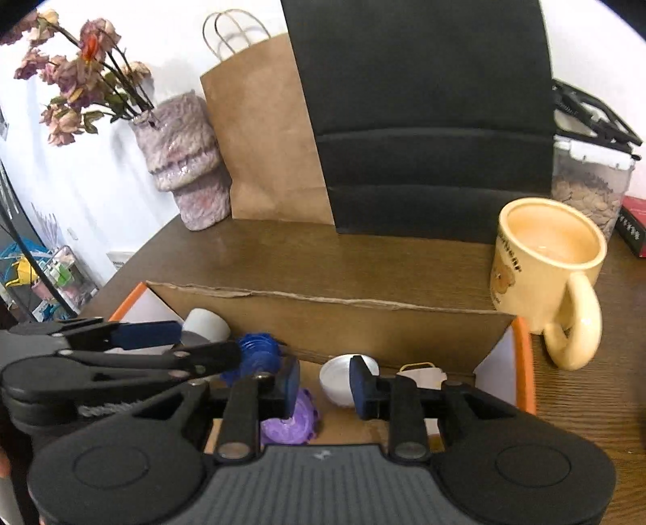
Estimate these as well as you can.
Of the point at [138, 153] and the point at [497, 414], nearest the camera position is the point at [497, 414].
The depth at the cream bear mug near [545, 259] is 16.2 centimetres.
The estimated depth of the point at [347, 127] from the camera is 28.2 centimetres.
A string stretched from the point at [372, 68] to the cream bear mug near [545, 259] would measure 22.6 centimetres.
Taking depth into account, the point at [328, 156] and the point at [347, 127] are 4.4 centimetres apart.
As far as I can tell, the point at [360, 368] is 11.7 centimetres from the camera.
With the point at [353, 313] set to zero depth, the point at [328, 156] sits at 12.1 centimetres.
From where the picture was taken, the point at [372, 68] is about 22.5 centimetres away.
